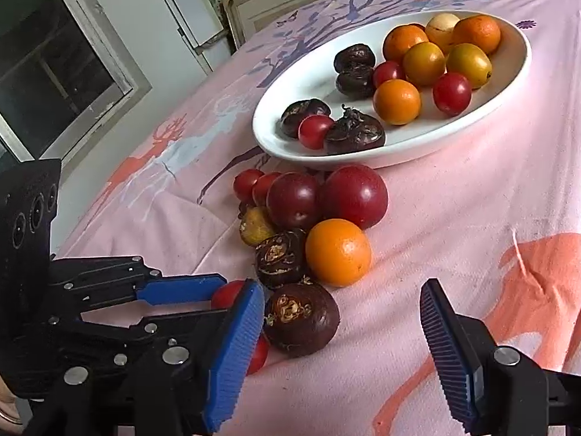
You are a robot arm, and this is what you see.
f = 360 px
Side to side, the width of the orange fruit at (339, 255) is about 35 mm.
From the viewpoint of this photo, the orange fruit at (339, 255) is 178 mm away.
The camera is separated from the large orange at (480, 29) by 273 mm.
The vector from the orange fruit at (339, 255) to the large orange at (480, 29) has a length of 234 mm.
